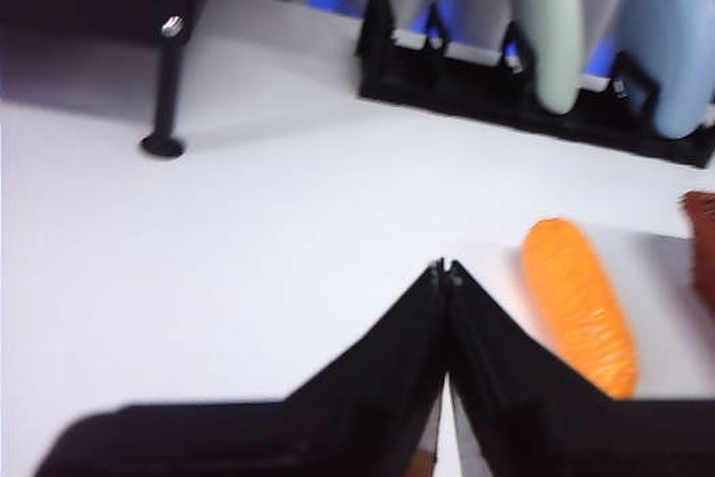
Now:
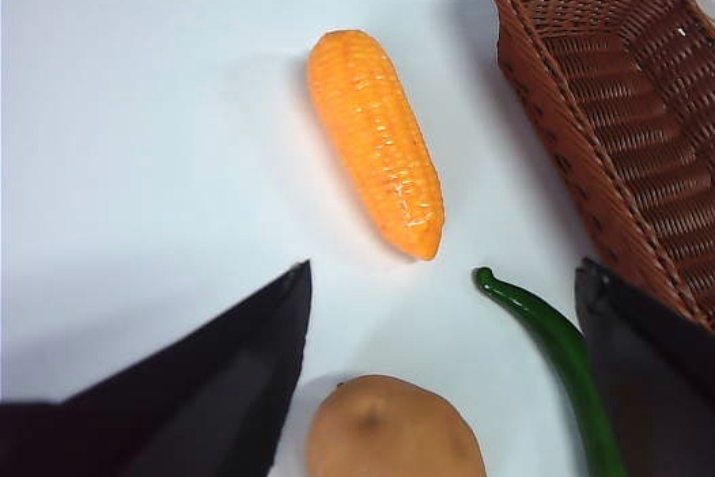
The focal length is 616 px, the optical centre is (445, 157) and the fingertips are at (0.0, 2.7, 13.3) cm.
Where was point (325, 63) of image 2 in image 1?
[538, 236]
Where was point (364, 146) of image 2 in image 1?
[566, 296]
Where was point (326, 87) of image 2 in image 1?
[536, 254]
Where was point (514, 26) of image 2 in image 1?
[707, 234]
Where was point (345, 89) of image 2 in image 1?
[554, 253]
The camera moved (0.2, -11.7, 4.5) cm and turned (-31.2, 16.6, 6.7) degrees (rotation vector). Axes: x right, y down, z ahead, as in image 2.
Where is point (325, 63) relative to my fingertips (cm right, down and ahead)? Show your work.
In image 1: (538, 236)
Lens distortion: small
Corrected for the turn = (538, 236) rotated by (31.2, -16.6, -6.7) degrees = (342, -119)
Shift in y = -119 − 63 = -182 px
Pixels from centre = -119 − 157 = -276 px
Depth = (focal length × move down − pixels from centre × move ahead) ÷ shift = (616 × (-11.7) − (-276) × 4.5) ÷ (-182) = (-7207.2 − (-1242)) ÷ (-182) = -5965.2 ÷ (-182) = 32.8 cm
Right of the camera = (x − centre x) × depth ÷ focal length = (325 − 445) × 32.8 ÷ 616 = -6.4 cm
Down from the camera = (y − centre y) × depth ÷ focal length = (63 − 157) × 32.8 ÷ 616 = -5.0 cm
Offset = (right, down, depth) − fingertips = (-6.4, -5.0, 32.8) − (0.0, 2.7, 13.3) = (-6.4, -7.7, 19.5) cm
Is that point where the fingertips would close? no
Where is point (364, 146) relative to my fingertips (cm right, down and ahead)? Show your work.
In image 1: (566, 296)
Lens distortion: small
Corrected for the turn = (566, 296) rotated by (31.2, -16.6, -6.7) degrees = (378, -55)
Shift in y = -55 − 146 = -201 px
Pixels from centre = -55 − 157 = -212 px
Depth = (focal length × move down − pixels from centre × move ahead) ÷ shift = (616 × (-11.7) − (-212) × 4.5) ÷ (-201) = (-7207.2 − (-954)) ÷ (-201) = -6253.2 ÷ (-201) = 31.1 cm
Right of the camera = (x − centre x) × depth ÷ focal length = (364 − 445) × 31.1 ÷ 616 = -4.1 cm
Down from the camera = (y − centre y) × depth ÷ focal length = (146 − 157) × 31.1 ÷ 616 = -0.6 cm
Offset = (right, down, depth) − fingertips = (-4.1, -0.6, 31.1) − (0.0, 2.7, 13.3) = (-4.1, -3.3, 17.8) cm
Is that point where the fingertips would close? no
